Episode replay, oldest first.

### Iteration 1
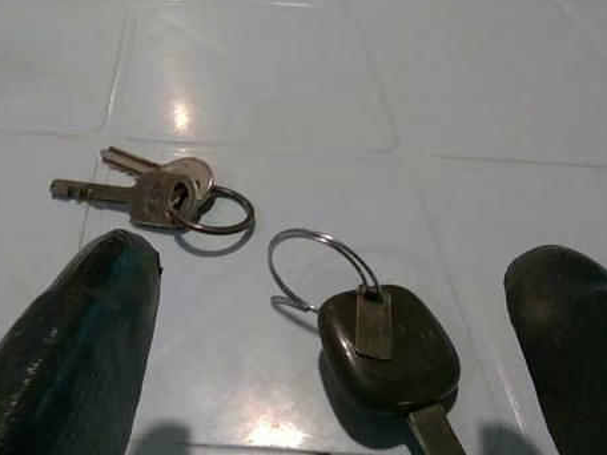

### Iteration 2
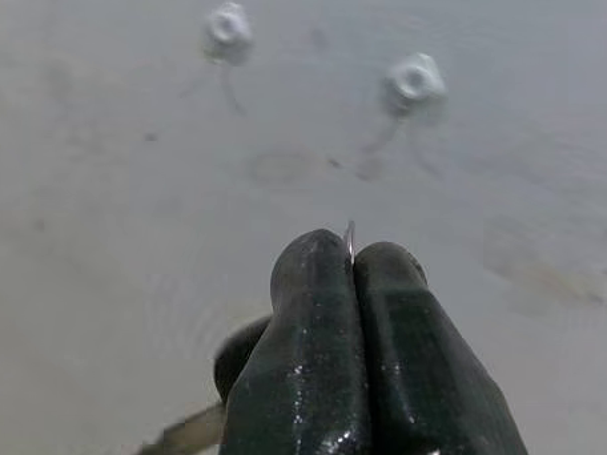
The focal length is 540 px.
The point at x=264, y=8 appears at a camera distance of 57.8 cm.
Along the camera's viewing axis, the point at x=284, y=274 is 8.3 cm out.
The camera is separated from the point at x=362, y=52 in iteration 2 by 53.6 cm.
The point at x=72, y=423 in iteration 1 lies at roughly 6.4 cm from the camera.
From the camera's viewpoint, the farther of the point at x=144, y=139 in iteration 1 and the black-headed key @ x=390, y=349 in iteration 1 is the point at x=144, y=139 in iteration 1.
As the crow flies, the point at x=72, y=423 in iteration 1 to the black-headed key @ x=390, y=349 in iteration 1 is 8.4 cm.
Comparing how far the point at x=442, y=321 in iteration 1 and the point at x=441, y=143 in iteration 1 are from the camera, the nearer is the point at x=442, y=321 in iteration 1.
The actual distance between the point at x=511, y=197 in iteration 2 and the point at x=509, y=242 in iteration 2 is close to 4.3 cm.
